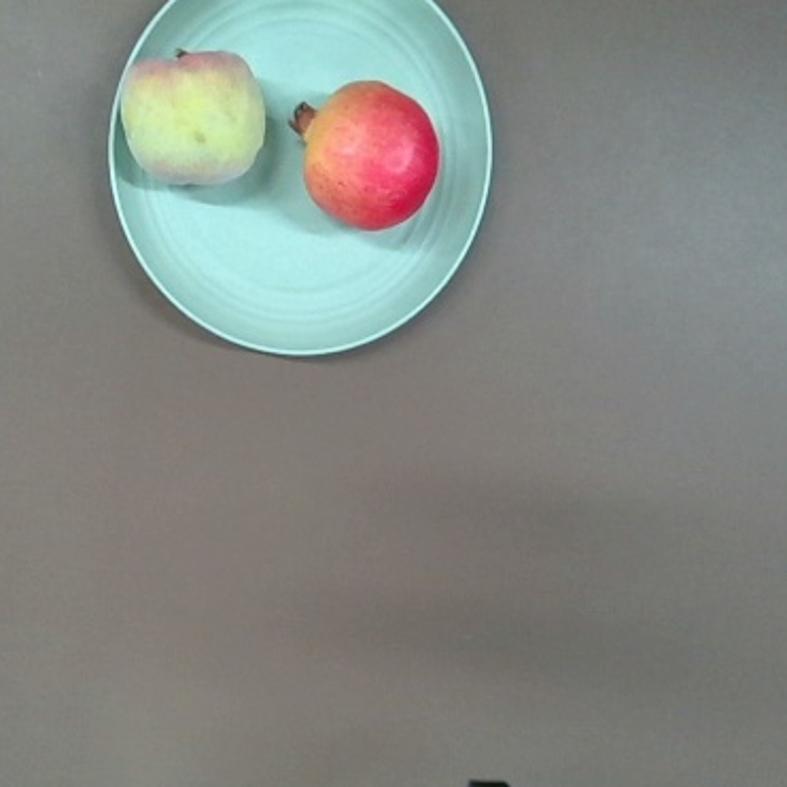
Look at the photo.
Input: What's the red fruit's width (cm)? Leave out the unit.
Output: 7.3
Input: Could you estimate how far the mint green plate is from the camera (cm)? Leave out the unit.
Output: 51.5
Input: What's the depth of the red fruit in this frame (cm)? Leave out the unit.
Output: 43.6
